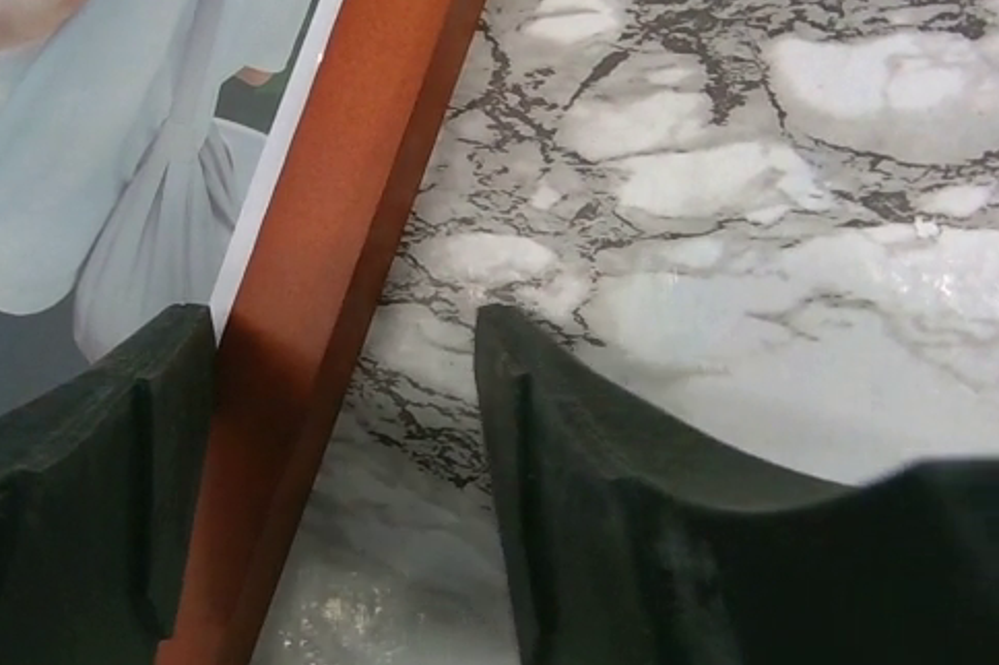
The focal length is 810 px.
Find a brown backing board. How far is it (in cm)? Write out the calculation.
Position in the image: (401, 40)
Opposite edges: (279, 184), (402, 228)
Size in pixels = √((402 − 279)² + (228 − 184)²) = 131 px
Actual size ≈ 2.5 cm
Depth = focal length × actual size / size in pixels = 810 × 2.5 / 131 = 15.5 cm
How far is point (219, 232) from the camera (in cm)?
16.3
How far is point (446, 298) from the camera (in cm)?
15.7
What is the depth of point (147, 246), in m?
0.167
